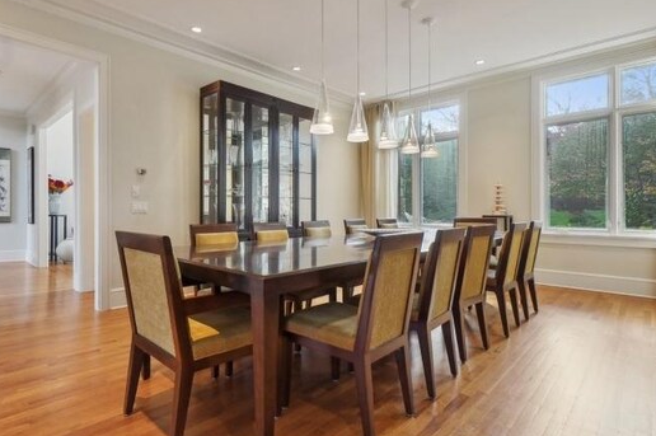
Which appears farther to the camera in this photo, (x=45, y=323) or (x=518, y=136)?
(x=518, y=136)

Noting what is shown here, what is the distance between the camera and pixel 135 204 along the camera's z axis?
3636mm

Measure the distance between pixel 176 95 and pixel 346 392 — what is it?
348cm

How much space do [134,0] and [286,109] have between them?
2.08 metres

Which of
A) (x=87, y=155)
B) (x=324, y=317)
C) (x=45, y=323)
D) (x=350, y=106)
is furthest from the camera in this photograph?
(x=350, y=106)

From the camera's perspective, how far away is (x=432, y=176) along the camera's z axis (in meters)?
6.09

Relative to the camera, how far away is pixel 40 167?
223 inches

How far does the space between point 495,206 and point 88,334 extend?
503 cm

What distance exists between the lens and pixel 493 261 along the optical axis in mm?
3771

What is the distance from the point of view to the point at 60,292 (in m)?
4.05

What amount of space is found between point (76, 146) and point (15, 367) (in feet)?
9.26

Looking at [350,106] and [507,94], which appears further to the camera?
[350,106]

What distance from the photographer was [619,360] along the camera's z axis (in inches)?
103

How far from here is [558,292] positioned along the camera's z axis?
4.60 metres

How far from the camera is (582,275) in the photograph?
15.7 ft

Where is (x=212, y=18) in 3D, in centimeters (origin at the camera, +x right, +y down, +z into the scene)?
(-114, -197, 350)

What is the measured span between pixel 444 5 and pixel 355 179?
3497 millimetres

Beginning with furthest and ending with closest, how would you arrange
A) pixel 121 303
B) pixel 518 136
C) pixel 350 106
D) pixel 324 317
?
1. pixel 350 106
2. pixel 518 136
3. pixel 121 303
4. pixel 324 317

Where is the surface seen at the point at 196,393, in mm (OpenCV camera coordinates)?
(-730, 965, 1989)

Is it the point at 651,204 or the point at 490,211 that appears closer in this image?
the point at 651,204

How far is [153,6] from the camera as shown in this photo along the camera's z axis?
323 cm

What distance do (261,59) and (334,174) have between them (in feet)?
7.64

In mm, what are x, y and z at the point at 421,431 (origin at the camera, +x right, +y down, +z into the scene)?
(415, 965, 1724)
